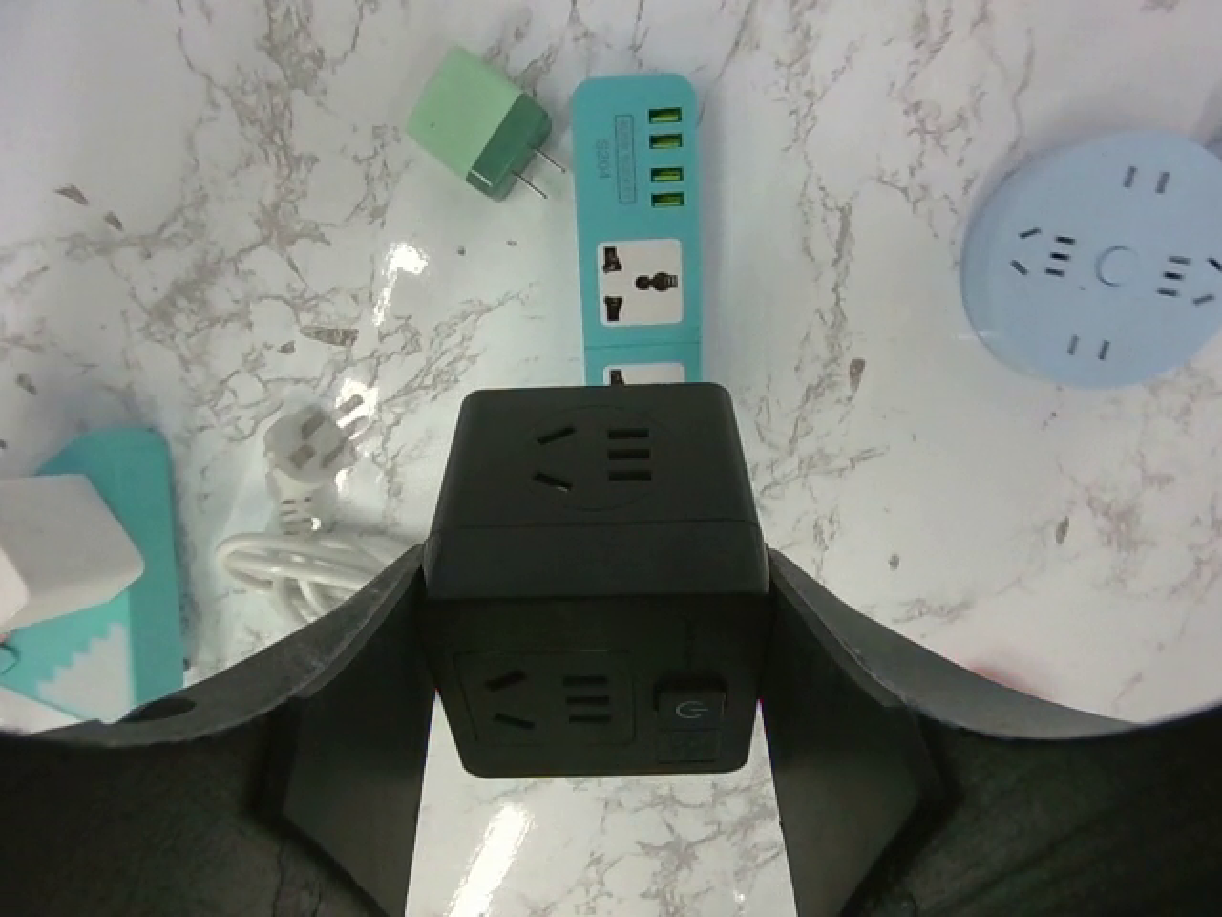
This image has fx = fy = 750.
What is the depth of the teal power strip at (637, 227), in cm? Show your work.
Physical size ≈ 4.9 cm
Edges: (577, 229), (699, 226)
Apparent size = √((699 - 577)² + (229 - 226)²) = 122 px
Distance from the camera = focal length × physical size / apparent size = 750 × 4.9 / 122 = 30.1 cm
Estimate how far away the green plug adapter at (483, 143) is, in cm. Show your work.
Physical size ≈ 4.0 cm
Edges: (462, 176), (519, 90)
Apparent size = √((519 - 462)² + (176 - 90)²) = 103 px
Distance from the camera = focal length × physical size / apparent size = 750 × 4.0 / 103 = 29.1 cm
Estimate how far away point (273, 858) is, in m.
0.07
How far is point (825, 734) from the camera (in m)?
0.10
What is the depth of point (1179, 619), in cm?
36.4
